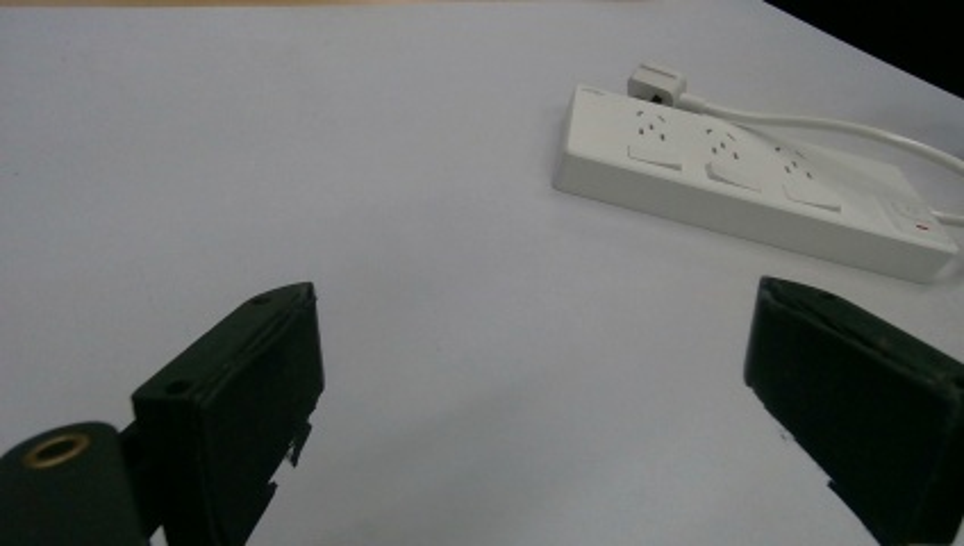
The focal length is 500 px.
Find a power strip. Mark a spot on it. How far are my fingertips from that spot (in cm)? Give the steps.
Where the fingertips would meet: pixel (524, 306), depth ≈ 11.4 cm
Power strip: pixel (658, 160), depth ≈ 26.5 cm
Ahead = object depth - fingertip depth = 26.5 - 11.4 = 15.1 cm
Right of the fingertips ≈ 8.5 cm
Down from the fingertips ≈ -6.8 cm
Distance = √(ahead² + right² + down²) = √(15.1² + 8.5² + (-6.8)²) = 18.6 cm
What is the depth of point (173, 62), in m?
0.305
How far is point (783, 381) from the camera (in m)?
0.083
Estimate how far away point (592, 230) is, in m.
0.255
